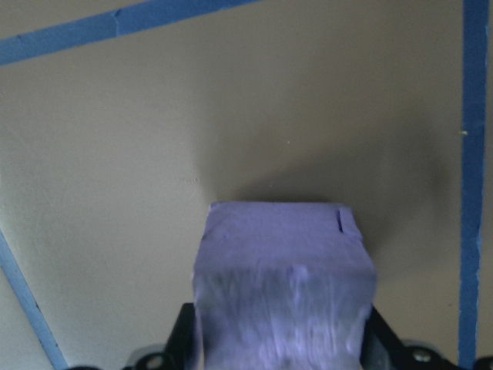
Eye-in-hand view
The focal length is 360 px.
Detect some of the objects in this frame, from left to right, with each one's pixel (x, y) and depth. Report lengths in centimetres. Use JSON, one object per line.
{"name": "blue tape", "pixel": [8, 264], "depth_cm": 19.3}
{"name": "blue tape", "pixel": [153, 13], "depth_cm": 14.5}
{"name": "blue tape", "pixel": [475, 14], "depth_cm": 13.9}

